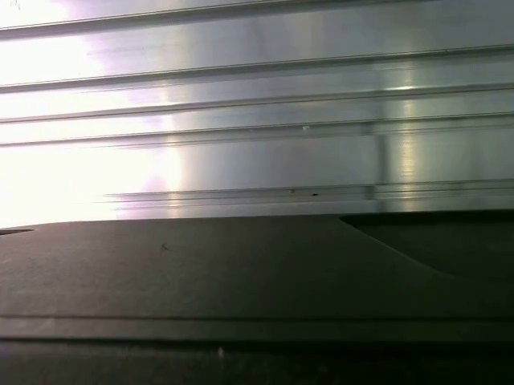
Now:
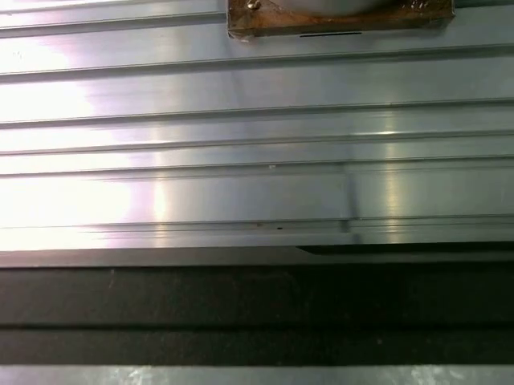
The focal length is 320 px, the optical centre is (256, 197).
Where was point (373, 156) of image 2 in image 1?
[403, 115]
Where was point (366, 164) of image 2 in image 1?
[396, 123]
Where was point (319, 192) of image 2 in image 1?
[344, 155]
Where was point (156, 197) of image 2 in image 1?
[169, 165]
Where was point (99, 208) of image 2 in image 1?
[109, 179]
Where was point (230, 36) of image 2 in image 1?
out of view
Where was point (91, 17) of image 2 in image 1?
out of view
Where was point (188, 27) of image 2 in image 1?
out of view
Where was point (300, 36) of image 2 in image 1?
out of view
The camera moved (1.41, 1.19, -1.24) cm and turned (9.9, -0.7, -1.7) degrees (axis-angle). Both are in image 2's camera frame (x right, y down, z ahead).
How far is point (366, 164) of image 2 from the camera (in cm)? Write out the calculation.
Same point in image 1: (396, 123)
Lens distortion: small
Without the rotation = (396, 123) rotated by (-9.9, 0.7, 1.7) degrees = (399, 183)
Shift in x = 399 - 366 = 33 px
Pixels from centre = 399 - 256 = 143 px
Depth = (focal length · move right - pixels from centre · move ahead) / shift = (320 · 1.41 - 143 · (-1.24)) / 33 = (451.2 - (-177.32)) / 33 = 628.52 / 33 = 19.0 cm
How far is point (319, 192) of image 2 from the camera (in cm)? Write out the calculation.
Same point in image 1: (344, 155)
Lens distortion: small
Without the rotation = (344, 155) rotated by (-9.9, 0.7, 1.7) degrees = (348, 213)
Shift in x = 348 - 319 = 29 px
Pixels from centre = 348 - 256 = 92 px
Depth = (focal length · move right - pixels from centre · move ahead) / shift = (320 · 1.41 - 92 · (-1.24)) / 29 = (451.2 - (-114.08)) / 29 = 565.28 / 29 = 19.5 cm
